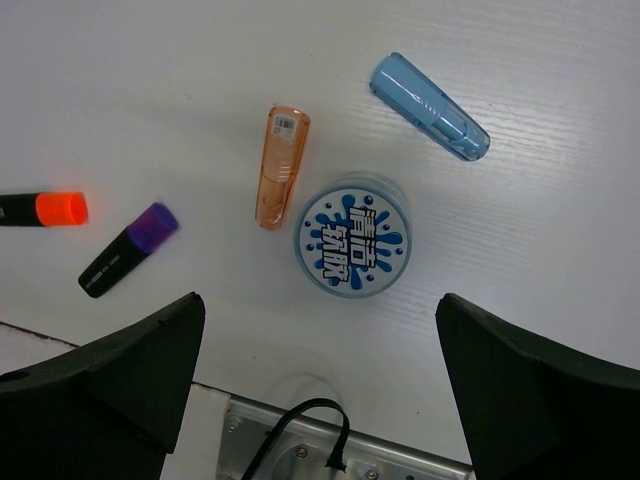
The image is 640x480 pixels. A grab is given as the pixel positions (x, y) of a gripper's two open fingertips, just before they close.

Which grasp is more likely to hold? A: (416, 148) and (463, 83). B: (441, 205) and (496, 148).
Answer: A

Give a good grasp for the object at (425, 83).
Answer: [[403, 142], [457, 79]]

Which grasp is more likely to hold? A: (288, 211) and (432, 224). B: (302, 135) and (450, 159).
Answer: A

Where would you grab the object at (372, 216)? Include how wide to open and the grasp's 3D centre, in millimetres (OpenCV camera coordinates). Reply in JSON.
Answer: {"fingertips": [[294, 198], [420, 263]], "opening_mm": 86, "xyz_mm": [18, -9, 238]}

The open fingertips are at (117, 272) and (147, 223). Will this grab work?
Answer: No

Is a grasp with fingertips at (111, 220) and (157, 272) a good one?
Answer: Yes

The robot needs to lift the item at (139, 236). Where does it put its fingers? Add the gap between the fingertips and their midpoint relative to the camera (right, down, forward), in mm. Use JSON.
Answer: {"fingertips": [[107, 228], [147, 276]], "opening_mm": 49, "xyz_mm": [-160, 6, 314]}

